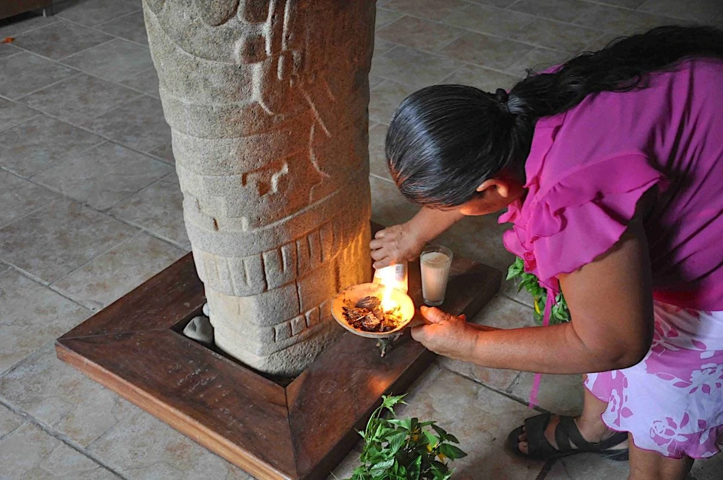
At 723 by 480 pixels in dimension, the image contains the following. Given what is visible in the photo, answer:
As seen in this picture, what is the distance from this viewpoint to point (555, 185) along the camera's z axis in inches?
49.6

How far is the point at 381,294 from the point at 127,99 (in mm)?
2175

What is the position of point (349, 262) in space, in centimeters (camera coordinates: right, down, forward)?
(-3, 6, 217)

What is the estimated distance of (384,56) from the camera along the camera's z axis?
4133 millimetres

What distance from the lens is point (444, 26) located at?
448 cm

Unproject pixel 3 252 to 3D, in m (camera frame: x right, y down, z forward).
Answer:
(-1.27, 0.04, 2.78)

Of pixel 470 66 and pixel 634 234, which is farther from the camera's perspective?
pixel 470 66

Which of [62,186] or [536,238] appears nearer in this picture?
[536,238]

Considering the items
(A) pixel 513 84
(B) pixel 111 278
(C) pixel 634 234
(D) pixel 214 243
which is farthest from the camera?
(A) pixel 513 84

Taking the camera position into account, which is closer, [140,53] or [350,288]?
[350,288]

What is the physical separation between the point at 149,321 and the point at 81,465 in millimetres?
466

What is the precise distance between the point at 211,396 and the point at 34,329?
0.74m

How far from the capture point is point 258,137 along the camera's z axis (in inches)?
68.3

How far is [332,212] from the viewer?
78.8 inches

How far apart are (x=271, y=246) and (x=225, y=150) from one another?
11.6 inches

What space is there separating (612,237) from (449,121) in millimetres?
320

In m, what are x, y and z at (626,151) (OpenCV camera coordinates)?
(0.42, -0.14, 1.24)

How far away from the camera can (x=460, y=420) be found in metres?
2.12

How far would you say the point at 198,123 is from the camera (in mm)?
1702

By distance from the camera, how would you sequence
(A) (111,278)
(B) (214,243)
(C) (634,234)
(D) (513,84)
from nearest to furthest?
(C) (634,234) → (B) (214,243) → (A) (111,278) → (D) (513,84)

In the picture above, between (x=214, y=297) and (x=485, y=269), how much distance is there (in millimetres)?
911

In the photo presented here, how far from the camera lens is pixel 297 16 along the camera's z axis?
1615 mm

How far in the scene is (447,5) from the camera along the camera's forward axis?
476 centimetres
